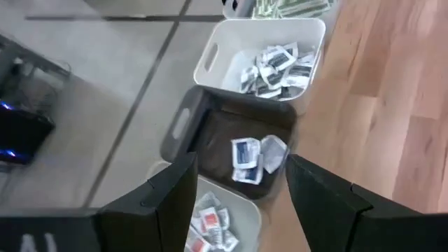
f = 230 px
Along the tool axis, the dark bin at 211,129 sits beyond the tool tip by 12.4 in.
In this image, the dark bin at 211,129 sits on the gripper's left.
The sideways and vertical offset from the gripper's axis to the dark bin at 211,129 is 1.5 in to the left and 3.9 in down.
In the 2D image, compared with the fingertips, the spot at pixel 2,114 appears higher.
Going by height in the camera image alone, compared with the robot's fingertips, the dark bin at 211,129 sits higher.
